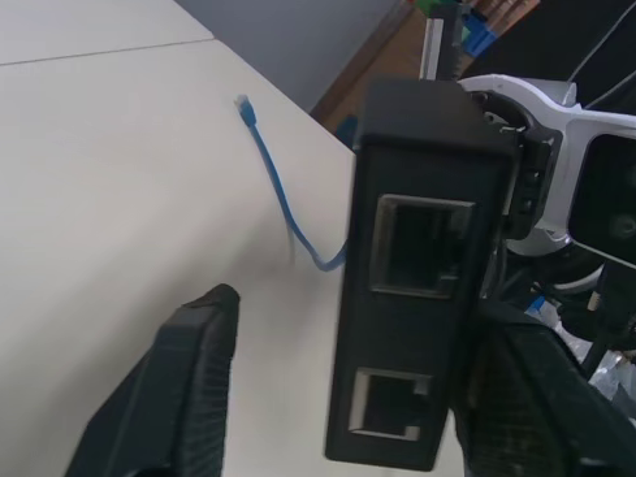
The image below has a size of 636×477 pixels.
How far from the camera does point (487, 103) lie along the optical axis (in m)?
0.20

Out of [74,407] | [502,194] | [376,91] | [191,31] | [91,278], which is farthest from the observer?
[191,31]

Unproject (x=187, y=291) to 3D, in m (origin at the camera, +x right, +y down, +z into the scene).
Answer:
(-0.071, 0.029, 0.276)

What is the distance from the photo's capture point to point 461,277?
0.08 metres

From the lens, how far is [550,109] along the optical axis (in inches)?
7.10

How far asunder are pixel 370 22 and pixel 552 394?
904mm

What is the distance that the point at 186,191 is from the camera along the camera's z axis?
0.34 m

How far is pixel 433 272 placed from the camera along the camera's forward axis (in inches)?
3.08

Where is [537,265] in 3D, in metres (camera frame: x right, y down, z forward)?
(0.136, 0.017, 0.323)

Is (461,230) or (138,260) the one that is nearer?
(461,230)

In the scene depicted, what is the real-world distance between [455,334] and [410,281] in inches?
0.45

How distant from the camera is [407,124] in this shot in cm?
8.1

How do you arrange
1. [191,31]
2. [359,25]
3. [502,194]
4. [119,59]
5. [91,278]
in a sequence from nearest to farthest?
[502,194] < [91,278] < [119,59] < [191,31] < [359,25]

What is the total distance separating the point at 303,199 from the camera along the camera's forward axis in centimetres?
44.3

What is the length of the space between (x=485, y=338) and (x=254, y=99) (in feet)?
1.63

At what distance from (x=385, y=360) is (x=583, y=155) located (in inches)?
4.90

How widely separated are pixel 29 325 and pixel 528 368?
0.638ft

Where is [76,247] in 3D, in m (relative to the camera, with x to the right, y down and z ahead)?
(-0.118, 0.004, 0.244)

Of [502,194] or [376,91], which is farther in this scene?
[376,91]

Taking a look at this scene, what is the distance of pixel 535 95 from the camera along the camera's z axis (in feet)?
0.61

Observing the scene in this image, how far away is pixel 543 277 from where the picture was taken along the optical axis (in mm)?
321

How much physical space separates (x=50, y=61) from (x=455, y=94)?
32.9cm
